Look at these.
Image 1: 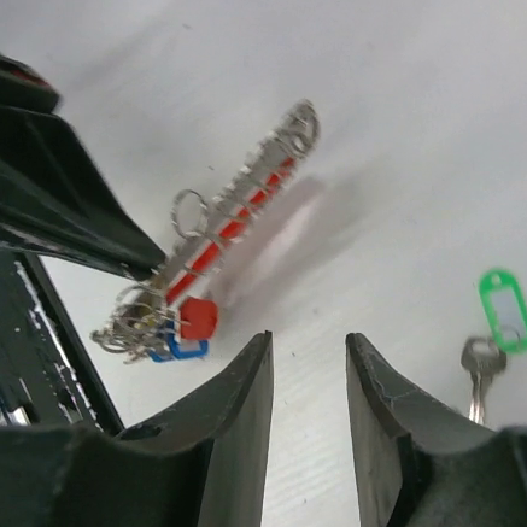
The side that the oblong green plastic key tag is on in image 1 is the right.
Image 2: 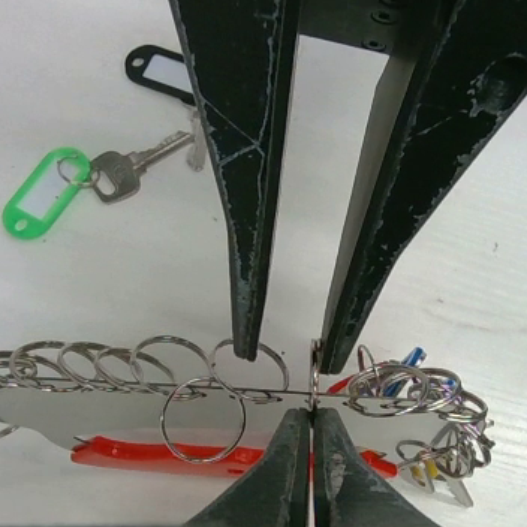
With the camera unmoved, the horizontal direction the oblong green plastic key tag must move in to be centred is right.
